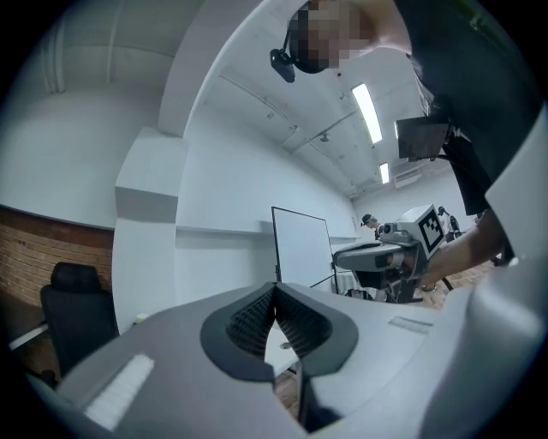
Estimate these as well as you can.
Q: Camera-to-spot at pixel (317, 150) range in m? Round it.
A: 2.2
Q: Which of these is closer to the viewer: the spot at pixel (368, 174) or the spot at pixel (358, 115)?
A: spot at pixel (358, 115)
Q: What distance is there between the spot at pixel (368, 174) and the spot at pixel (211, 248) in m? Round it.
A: 3.7
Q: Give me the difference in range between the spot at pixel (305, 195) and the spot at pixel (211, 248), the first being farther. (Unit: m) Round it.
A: 0.9
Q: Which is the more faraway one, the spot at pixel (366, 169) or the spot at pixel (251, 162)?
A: spot at pixel (366, 169)
